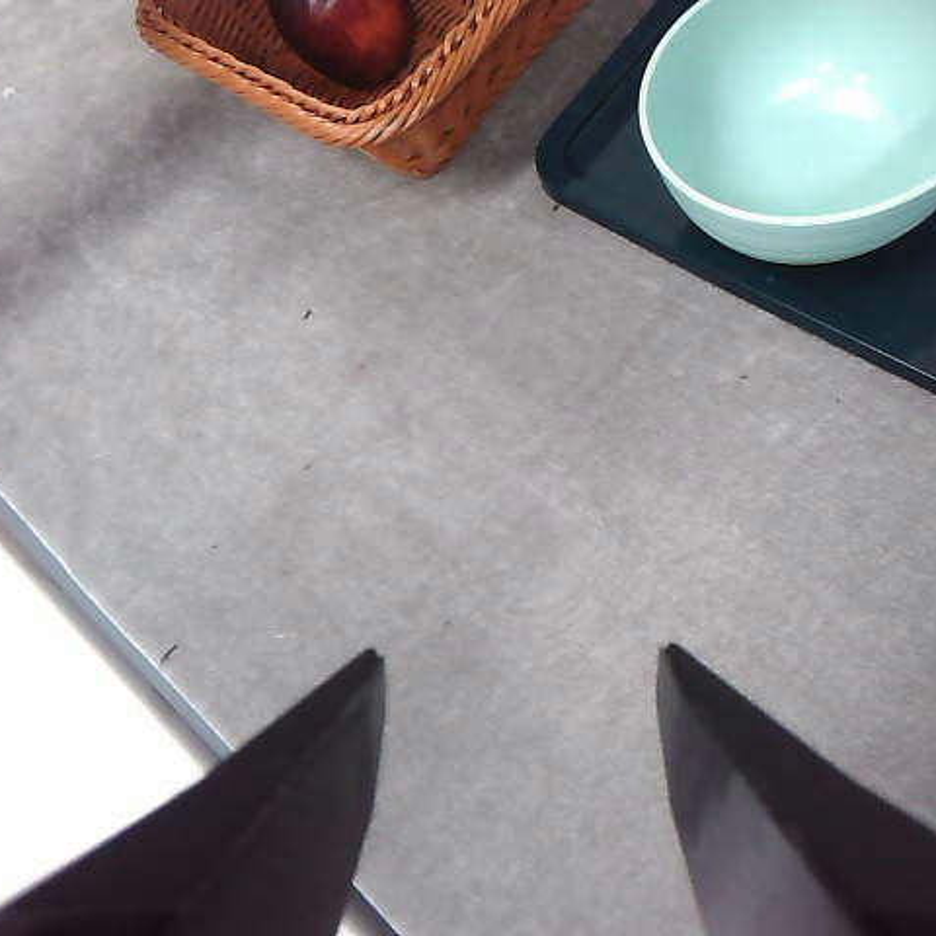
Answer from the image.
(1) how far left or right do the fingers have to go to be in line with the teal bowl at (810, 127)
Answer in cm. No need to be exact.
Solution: Close to 12 cm to the right.
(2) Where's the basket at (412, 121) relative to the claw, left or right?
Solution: The answer is left.
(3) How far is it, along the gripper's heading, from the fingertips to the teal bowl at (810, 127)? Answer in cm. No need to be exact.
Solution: Around 28 cm to go.
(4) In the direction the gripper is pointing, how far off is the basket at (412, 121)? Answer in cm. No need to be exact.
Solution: Close to 27 cm.
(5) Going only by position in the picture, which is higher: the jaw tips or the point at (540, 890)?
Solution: The jaw tips are higher in the picture.
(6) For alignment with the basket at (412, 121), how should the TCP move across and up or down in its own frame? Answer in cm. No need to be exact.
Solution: Shift 4 cm to the left and 7 cm up.
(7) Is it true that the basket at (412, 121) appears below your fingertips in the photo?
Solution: No.
